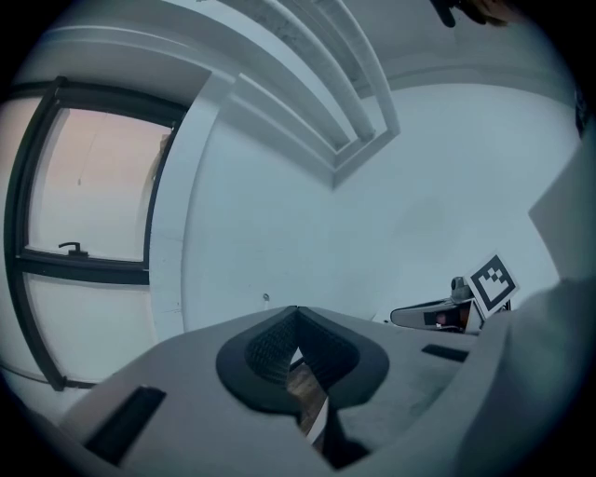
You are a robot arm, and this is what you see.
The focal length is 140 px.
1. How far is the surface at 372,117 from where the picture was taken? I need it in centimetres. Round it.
approx. 88 cm
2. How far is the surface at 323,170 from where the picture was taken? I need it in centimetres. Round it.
approx. 99 cm
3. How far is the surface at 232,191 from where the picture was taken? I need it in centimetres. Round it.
approx. 54 cm
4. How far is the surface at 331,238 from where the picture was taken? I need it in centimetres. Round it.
approx. 108 cm
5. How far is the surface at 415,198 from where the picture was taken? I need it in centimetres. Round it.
approx. 71 cm
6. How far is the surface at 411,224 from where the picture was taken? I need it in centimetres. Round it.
approx. 73 cm
